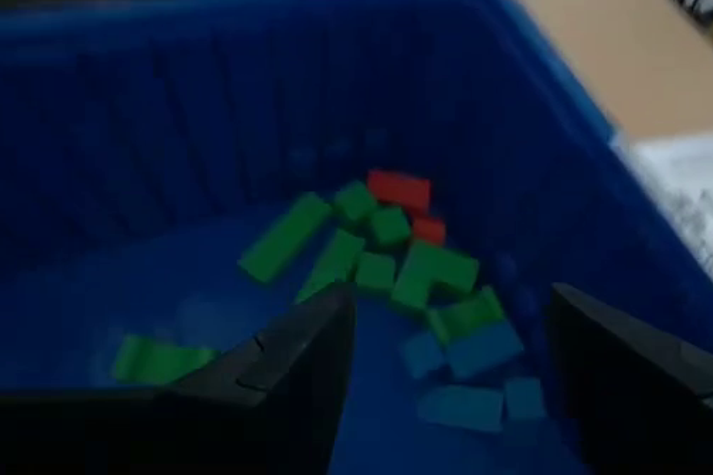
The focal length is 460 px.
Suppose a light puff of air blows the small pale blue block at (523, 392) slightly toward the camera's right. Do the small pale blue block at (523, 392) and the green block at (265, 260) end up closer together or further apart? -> Further apart
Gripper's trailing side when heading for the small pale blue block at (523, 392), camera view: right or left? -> Left
